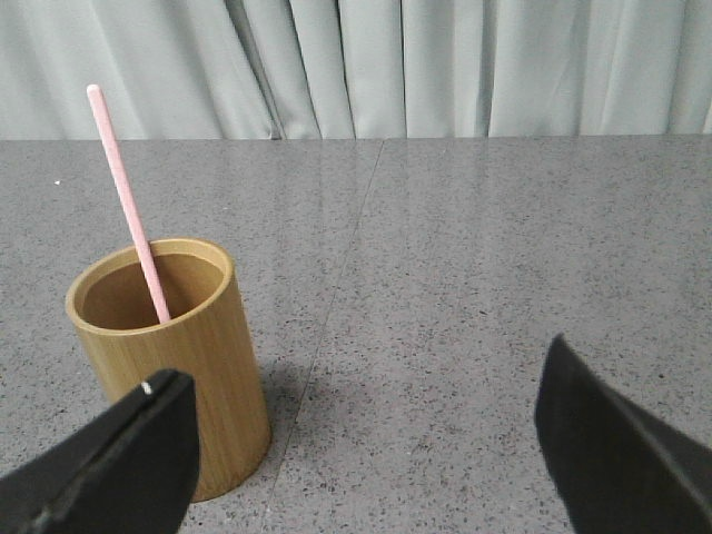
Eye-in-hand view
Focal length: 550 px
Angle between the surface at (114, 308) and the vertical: 7°
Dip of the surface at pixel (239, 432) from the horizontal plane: 89°
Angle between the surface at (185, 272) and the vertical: 4°
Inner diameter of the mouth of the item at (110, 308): 0.076 m
